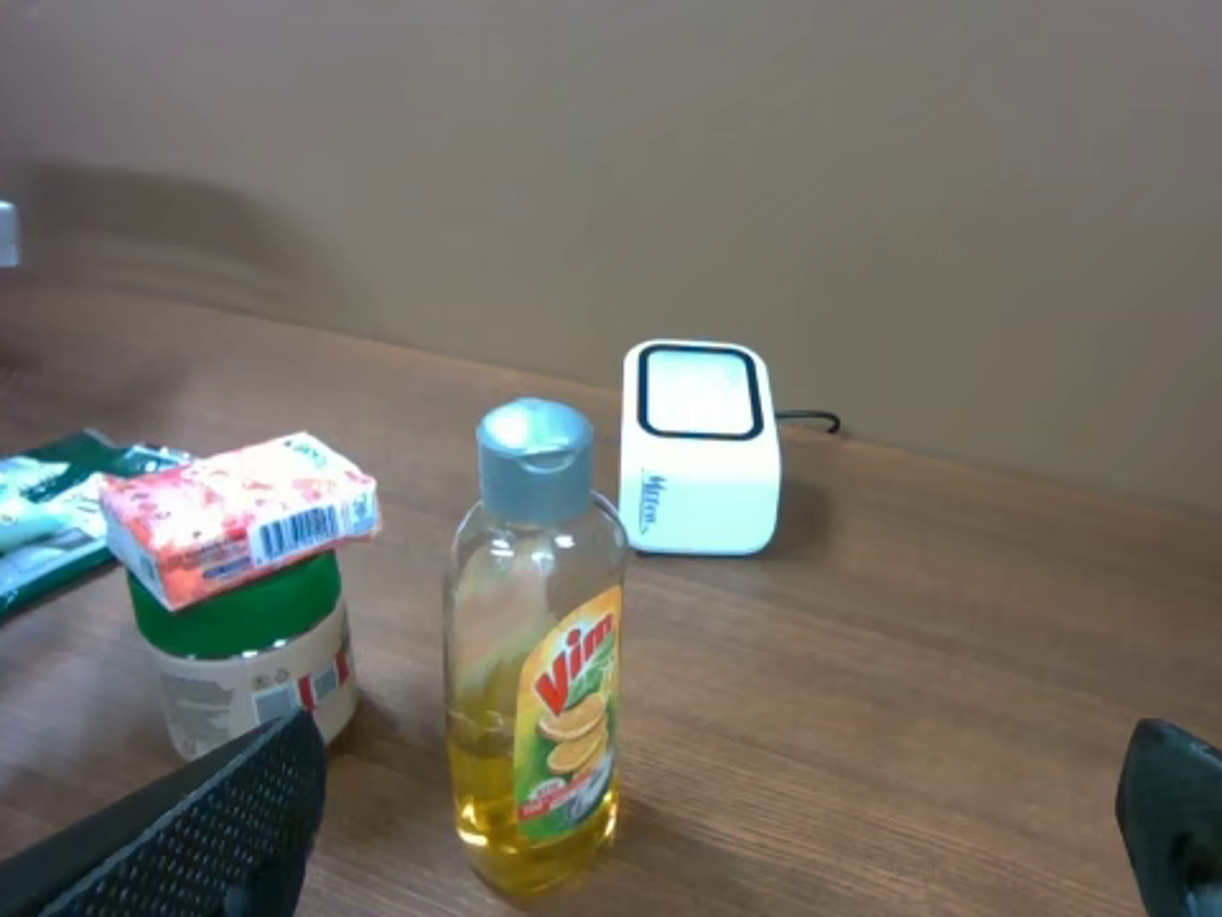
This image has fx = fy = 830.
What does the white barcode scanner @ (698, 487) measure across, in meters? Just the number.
0.086

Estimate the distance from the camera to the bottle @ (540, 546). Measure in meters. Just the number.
0.227

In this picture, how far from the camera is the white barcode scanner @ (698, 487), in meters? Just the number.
0.454

